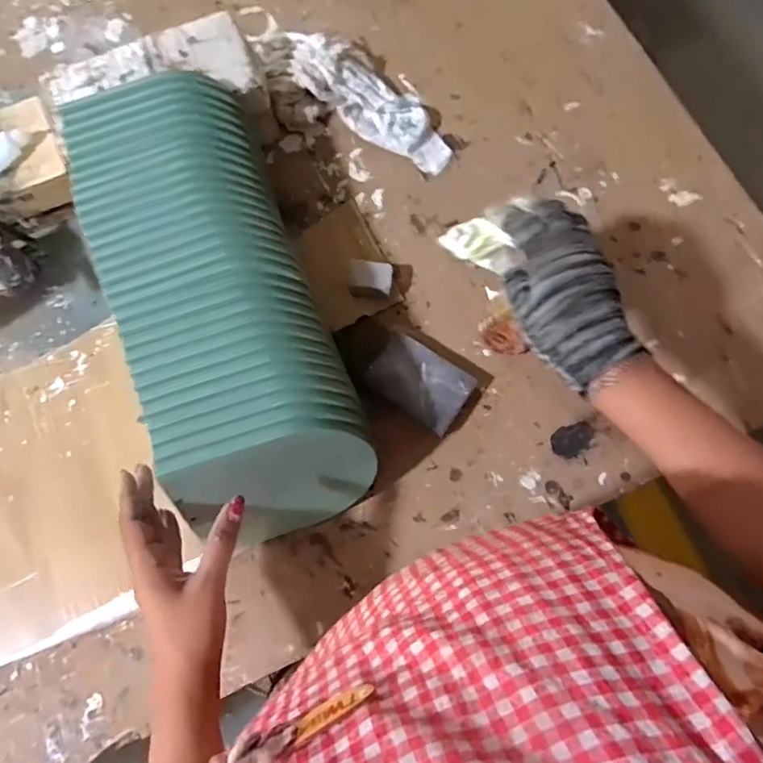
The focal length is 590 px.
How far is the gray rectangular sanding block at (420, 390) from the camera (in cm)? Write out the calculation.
Opposite edges: (378, 354), (461, 410)
Physical size ≈ 10.3 cm
Size in the image = √((461 - 378)² + (410 - 354)²) = 100 px
Depth = focal length × physical size / size in the image = 590 × 10.3 / 100 = 60.8 cm
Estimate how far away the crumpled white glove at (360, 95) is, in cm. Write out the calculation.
Opposite edges: (287, 32), (445, 168)
Physical size ≈ 24.3 cm
Size in the image = √((445 - 287)² + (168 - 32)²) = 208 px
Depth = focal length × physical size / size in the image = 590 × 24.3 / 208 = 68.9 cm
